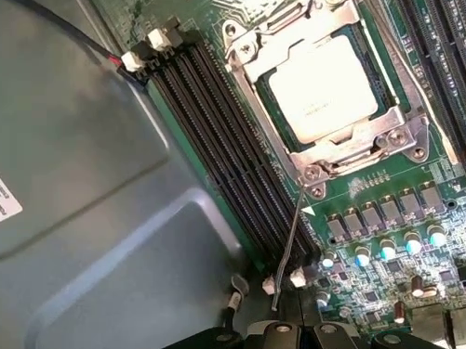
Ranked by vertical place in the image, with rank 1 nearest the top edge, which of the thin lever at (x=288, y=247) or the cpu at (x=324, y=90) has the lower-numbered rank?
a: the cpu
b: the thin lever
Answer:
a
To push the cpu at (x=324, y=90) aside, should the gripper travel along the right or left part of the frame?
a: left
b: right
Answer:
b
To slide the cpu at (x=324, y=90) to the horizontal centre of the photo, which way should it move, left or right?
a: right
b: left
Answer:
b
